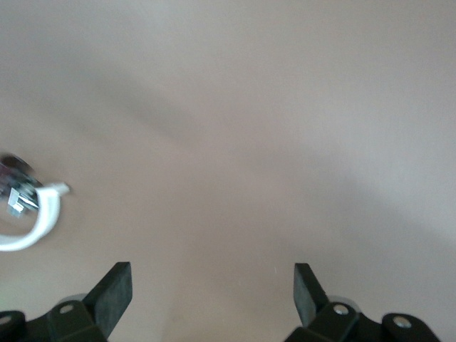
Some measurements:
what's the in-plane offset to the white curved clip seen at column 50, row 194 from the tool tip's line
I need it in inches. Roughly is fine. 9 inches left; 1 inch up.
I need the approach-axis distance from the fingertips to the white curved clip seen at column 50, row 194. I need it in inches. Roughly is fine. About 8 inches.
